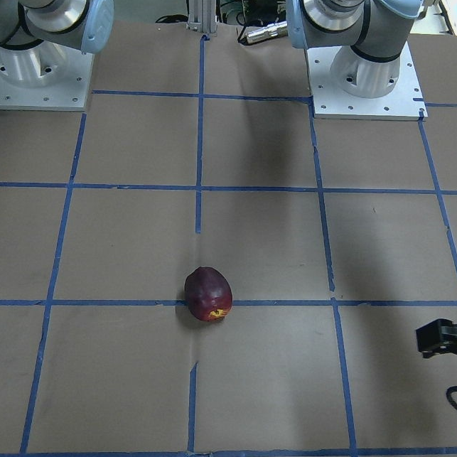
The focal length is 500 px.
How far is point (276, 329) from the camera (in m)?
0.833
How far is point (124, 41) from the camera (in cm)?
116.3
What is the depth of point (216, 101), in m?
1.091
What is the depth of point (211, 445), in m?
0.740
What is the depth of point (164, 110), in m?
1.064
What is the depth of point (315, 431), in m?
0.756
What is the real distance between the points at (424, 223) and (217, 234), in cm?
40.0
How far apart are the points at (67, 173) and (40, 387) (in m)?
0.414
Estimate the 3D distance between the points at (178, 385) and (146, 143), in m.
0.494
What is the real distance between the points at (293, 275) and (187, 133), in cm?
38.0
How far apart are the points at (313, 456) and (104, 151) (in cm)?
68.1
